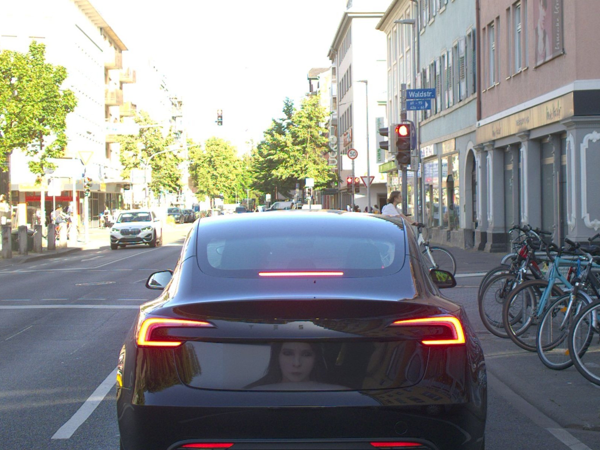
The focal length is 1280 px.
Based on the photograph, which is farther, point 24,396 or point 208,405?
point 24,396

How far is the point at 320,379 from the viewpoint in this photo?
5.79 m

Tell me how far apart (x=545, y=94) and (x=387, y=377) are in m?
26.9

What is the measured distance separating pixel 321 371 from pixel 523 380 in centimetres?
534

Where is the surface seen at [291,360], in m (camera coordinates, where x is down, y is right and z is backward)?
(0.60, -0.04, -5.77)

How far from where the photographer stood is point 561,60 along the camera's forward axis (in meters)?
29.8

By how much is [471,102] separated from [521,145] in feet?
28.6

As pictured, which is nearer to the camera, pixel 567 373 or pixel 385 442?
pixel 385 442

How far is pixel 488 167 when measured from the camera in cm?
3939

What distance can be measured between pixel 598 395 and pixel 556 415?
0.96 metres

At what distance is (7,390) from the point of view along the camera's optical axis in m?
10.5

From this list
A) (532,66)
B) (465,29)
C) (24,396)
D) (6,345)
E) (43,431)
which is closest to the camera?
(43,431)

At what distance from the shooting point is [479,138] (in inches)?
1658

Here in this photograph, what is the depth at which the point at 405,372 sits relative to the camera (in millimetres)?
5697

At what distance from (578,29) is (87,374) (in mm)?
19312

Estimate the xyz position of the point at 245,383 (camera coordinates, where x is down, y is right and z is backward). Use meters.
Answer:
(0.70, -0.25, -5.77)

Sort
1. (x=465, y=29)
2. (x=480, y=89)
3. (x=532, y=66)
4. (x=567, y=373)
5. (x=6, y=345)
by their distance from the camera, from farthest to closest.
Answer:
1. (x=465, y=29)
2. (x=480, y=89)
3. (x=532, y=66)
4. (x=6, y=345)
5. (x=567, y=373)

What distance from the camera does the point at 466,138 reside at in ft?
147

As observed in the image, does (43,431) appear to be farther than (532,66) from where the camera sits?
No

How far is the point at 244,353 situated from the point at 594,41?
900 inches

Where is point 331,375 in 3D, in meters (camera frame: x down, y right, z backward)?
(0.68, 0.14, -5.80)

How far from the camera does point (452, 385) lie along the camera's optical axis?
18.9 ft

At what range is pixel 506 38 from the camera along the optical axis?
1488 inches
